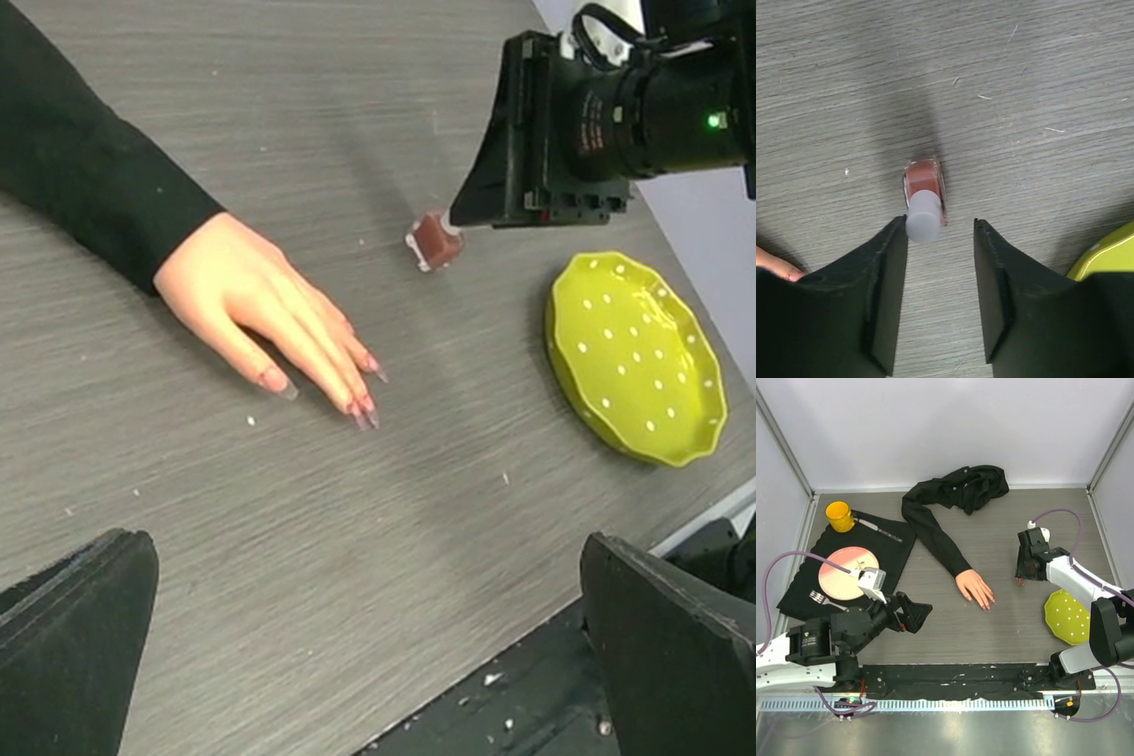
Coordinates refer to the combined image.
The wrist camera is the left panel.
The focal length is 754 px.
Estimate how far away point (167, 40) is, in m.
0.499
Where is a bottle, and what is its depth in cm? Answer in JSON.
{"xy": [435, 238], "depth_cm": 52.8}
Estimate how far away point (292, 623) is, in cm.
40.2
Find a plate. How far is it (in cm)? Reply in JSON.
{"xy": [636, 357], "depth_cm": 63.3}
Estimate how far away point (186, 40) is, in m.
0.508
